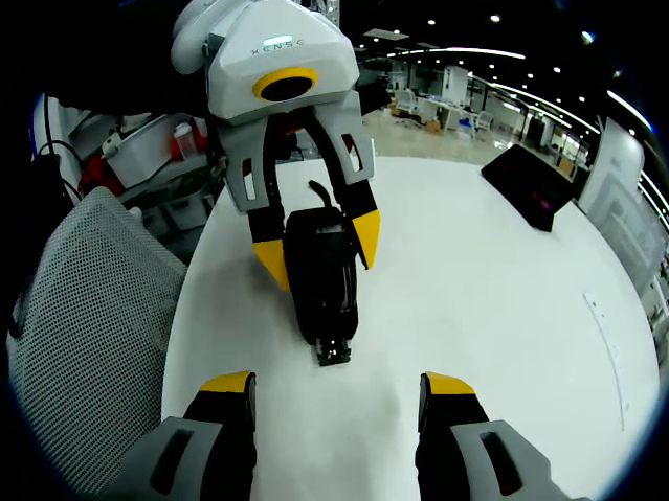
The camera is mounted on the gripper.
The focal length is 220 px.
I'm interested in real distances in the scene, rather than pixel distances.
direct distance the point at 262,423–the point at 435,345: 15.2 cm
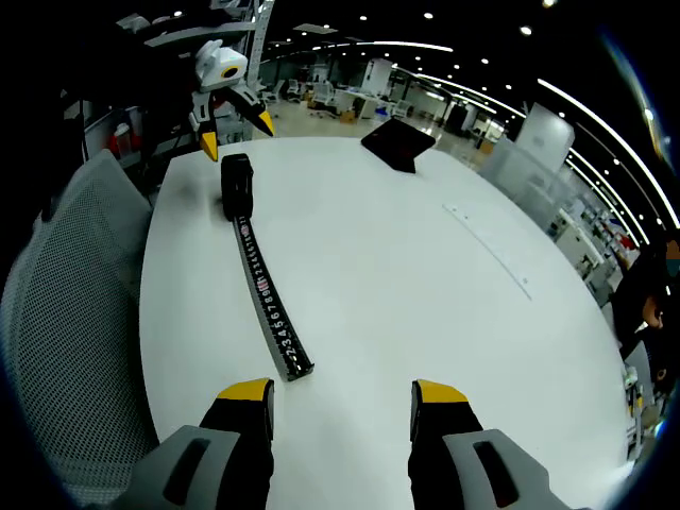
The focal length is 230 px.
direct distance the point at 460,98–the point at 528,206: 549.0 cm
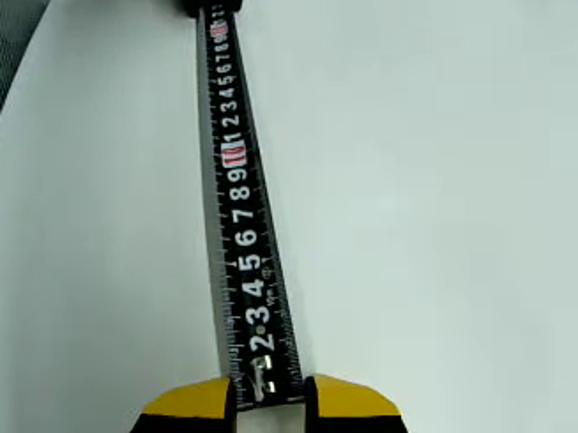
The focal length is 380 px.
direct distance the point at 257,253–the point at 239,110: 7.4 cm
